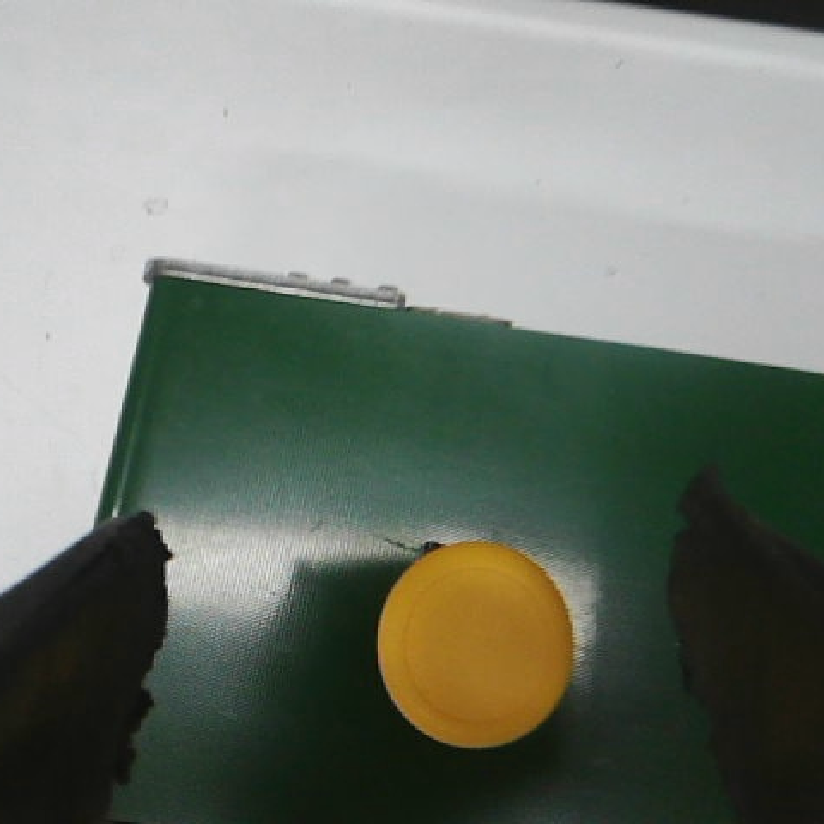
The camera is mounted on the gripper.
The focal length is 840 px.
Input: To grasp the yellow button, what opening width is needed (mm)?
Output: 38
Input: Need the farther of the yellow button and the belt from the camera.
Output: belt
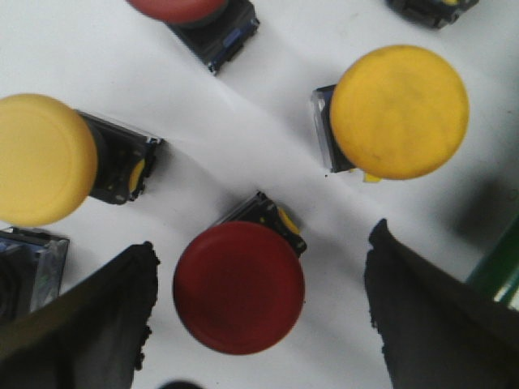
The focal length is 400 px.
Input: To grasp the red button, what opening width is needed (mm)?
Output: 38
